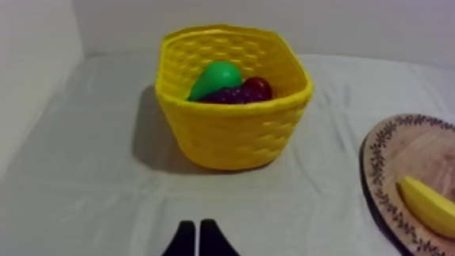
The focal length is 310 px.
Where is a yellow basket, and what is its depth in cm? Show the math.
Location: (233, 136)
Edges: (154, 88), (304, 107)
Size in the image = √((304 − 154)² + (107 − 88)²) = 151 px
True size ≈ 17.3 cm
Distance = focal length × true size / size in the image = 310 × 17.3 / 151 = 35.5 cm
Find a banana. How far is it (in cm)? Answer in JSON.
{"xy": [433, 209], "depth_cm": 27.8}
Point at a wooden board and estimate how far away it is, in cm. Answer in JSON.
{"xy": [409, 146], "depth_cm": 37.9}
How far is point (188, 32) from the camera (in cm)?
48.1
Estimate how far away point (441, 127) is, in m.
0.398
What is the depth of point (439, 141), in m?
0.378
